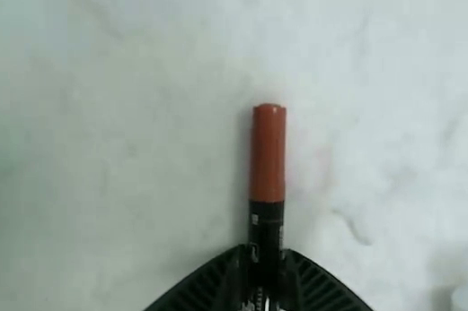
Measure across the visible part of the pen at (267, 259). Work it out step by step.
True span ≈ 1.0 cm
Endpoints: (249, 259), (281, 260)
Apparent span = √((281 - 249)² + (260 - 259)²) = 32 px
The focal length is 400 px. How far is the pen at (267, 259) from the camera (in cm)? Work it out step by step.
Distance = focal length × true span / apparent span = 400 × 1.0 / 32 = 12.5 cm
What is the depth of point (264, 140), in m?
0.122
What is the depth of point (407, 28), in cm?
11.7
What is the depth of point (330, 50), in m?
0.118
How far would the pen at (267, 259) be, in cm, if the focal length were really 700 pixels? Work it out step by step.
Distance = focal length × true span / apparent span = 700 × 1.0 / 32 = 21.9 cm
